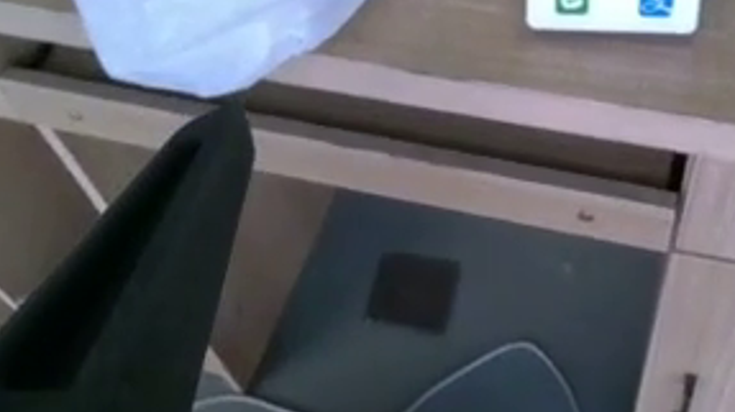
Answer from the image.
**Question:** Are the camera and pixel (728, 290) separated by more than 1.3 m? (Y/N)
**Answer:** N

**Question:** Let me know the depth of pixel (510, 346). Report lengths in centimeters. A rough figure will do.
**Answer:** Looks like 112 cm.

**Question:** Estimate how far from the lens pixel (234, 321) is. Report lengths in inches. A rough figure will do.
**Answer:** 43 in, roughly.

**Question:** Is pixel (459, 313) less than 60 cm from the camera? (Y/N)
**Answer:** N

